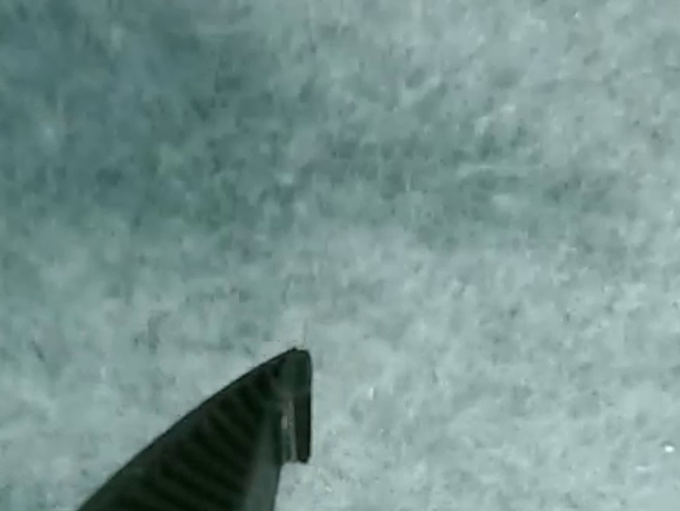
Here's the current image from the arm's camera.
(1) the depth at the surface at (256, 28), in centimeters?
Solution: 14.2 centimeters.
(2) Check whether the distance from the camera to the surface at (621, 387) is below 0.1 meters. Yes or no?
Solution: no
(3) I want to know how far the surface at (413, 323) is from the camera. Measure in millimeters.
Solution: 155 millimeters.
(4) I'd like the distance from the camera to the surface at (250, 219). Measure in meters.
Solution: The depth is 0.150 meters.
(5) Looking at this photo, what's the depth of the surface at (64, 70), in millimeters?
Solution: Somewhere near 144 millimeters.
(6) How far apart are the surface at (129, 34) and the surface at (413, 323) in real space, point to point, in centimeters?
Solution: The distance is about 8.5 centimeters.
